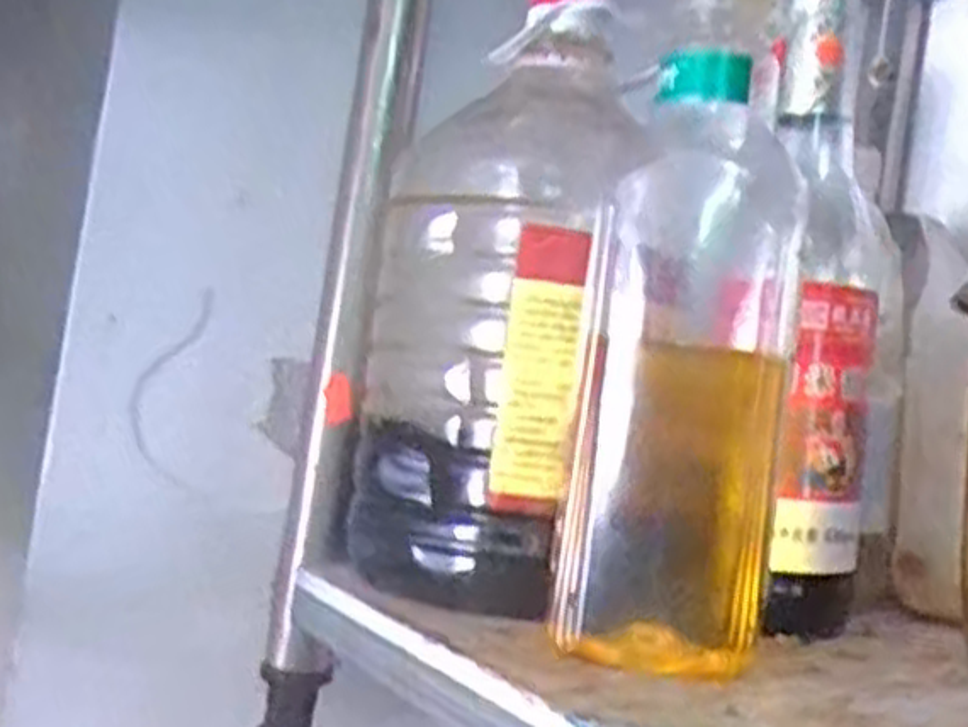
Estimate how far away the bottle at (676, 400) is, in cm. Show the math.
Edge pixels: (725, 48), (647, 670)
Real size: about 22.2 cm
Size in the image = sqrt((725 - 647)^2 + (670 - 48)^2) = 627 px
Focal length: about 1180 px
Distance from the camera = focal length * real size / size in the image = 1180 * 22.2 / 627 = 41.8 cm
